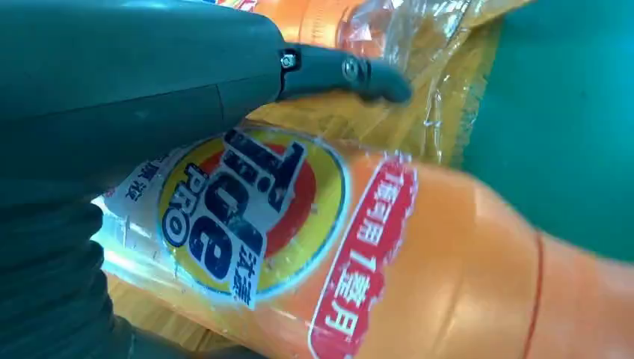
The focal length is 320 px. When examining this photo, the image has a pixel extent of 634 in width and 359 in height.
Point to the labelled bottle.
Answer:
[359,255]

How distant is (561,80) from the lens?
0.198m
